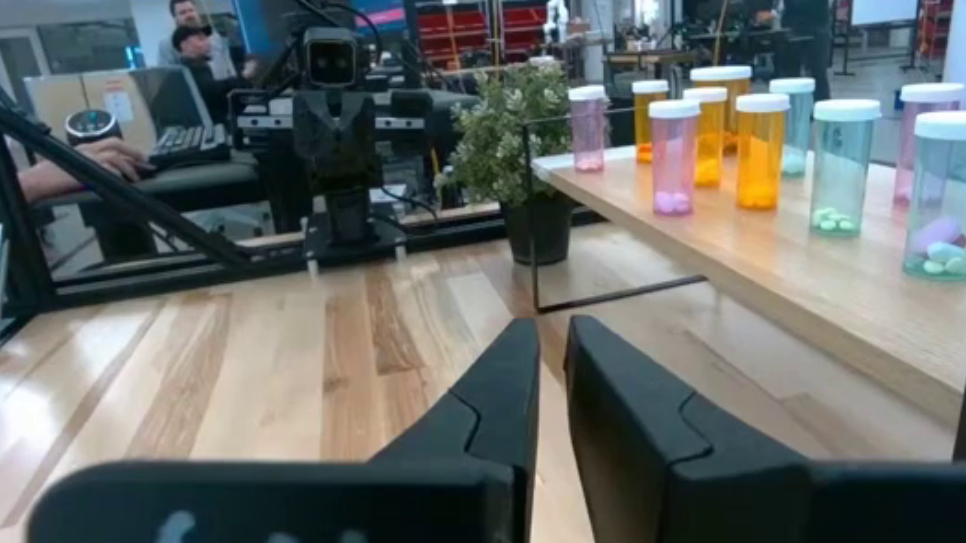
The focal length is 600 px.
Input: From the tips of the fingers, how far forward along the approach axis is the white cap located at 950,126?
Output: 114 millimeters.
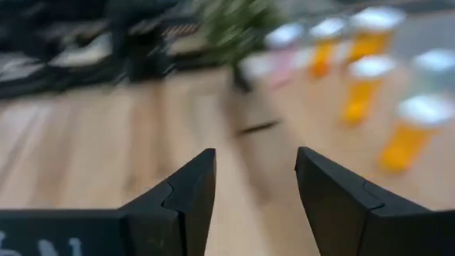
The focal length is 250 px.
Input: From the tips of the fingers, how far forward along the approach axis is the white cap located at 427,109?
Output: 68 millimeters.
